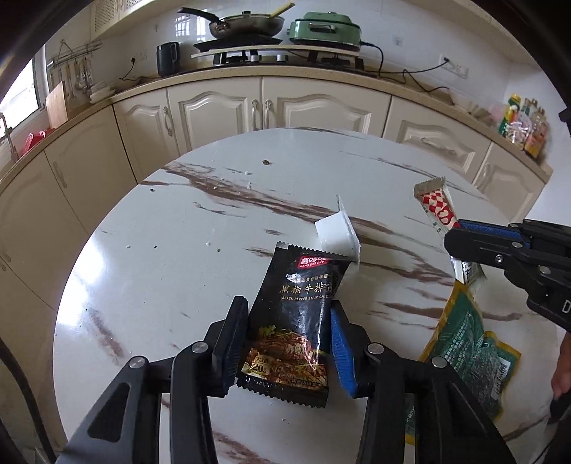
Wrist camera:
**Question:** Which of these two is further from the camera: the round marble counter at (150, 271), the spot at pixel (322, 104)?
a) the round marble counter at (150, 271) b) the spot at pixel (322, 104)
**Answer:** b)

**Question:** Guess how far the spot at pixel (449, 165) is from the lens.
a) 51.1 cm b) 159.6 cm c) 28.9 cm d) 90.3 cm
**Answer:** a)

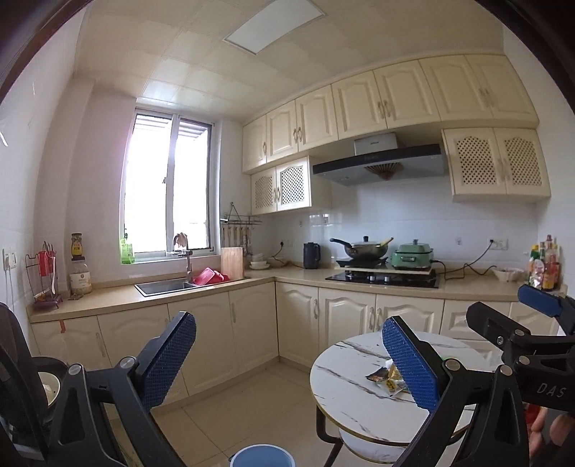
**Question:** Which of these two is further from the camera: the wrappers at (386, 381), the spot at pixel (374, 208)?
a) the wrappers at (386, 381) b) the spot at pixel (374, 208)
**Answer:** b)

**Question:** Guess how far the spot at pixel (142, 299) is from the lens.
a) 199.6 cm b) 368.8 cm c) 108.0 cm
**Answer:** c)

